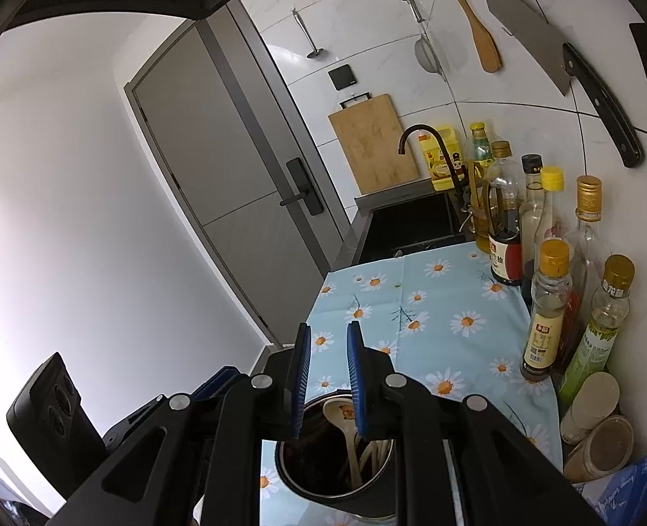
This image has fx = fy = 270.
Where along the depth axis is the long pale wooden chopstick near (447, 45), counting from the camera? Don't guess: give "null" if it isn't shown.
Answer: null
For this image, determine the depth of the spot at (230, 313).
Answer: I'd say 1.705 m.
Can you see the kitchen counter? True or false?
Answer: true
Tell me how far into the scene the spot at (484, 188) sits, measured from the camera.
Answer: The depth is 0.367 m.
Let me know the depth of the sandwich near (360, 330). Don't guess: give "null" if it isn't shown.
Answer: null
